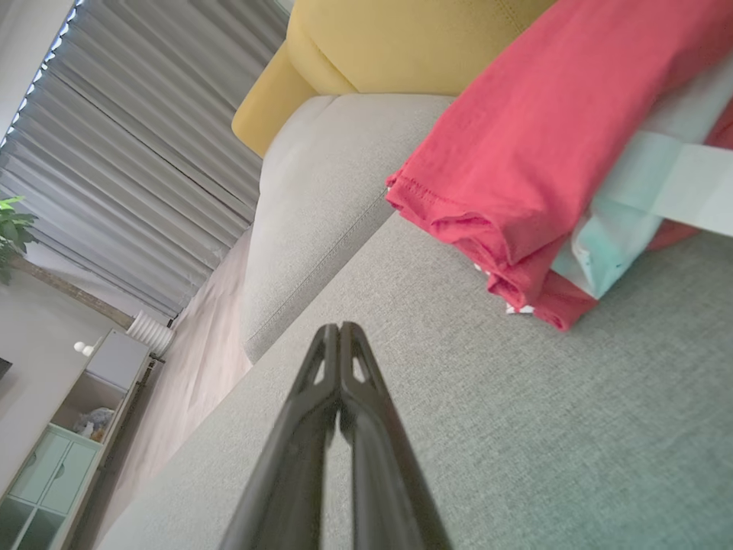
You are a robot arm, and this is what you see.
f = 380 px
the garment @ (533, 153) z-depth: 16.0 cm.
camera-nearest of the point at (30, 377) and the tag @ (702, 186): The tag @ (702, 186).
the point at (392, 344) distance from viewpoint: 23.3 cm.
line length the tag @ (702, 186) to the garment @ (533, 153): 5.6 cm.
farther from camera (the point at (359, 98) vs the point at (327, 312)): The point at (359, 98).
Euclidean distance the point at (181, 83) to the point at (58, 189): 143.7 cm.
